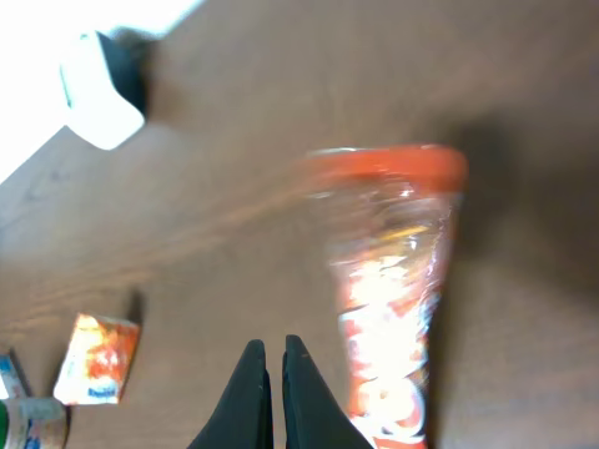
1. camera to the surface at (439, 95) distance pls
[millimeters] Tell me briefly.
In camera coordinates, the surface at (439, 95) has a depth of 282mm.
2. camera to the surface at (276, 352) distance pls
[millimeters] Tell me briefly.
In camera coordinates, the surface at (276, 352) has a depth of 83mm.
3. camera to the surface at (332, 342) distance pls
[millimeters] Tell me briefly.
In camera coordinates, the surface at (332, 342) has a depth of 268mm.
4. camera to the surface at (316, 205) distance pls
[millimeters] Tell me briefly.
In camera coordinates, the surface at (316, 205) has a depth of 310mm.
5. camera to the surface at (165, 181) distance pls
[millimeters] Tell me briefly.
In camera coordinates, the surface at (165, 181) has a depth of 425mm.
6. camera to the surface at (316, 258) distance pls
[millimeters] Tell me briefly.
In camera coordinates, the surface at (316, 258) has a depth of 295mm.
